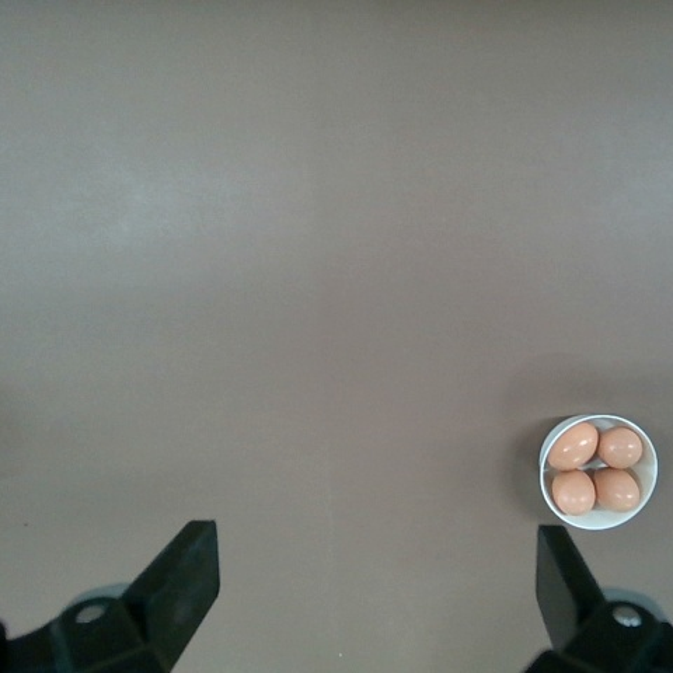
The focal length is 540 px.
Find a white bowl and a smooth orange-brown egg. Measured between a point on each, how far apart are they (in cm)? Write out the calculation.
White bowl: pixel (597, 519), depth ≈ 54.3 cm
Smooth orange-brown egg: pixel (572, 449), depth ≈ 53.6 cm
Difference across the image ≈ 7.7 cm
Depth difference = 54.3 - 53.6 = 0.7 cm
Total distance = √(difference across the image² + depth difference²) = √(7.7² + 0.7²) = 7.7 cm
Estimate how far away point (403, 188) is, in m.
0.535
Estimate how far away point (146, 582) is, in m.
0.116
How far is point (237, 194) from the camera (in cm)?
52.8
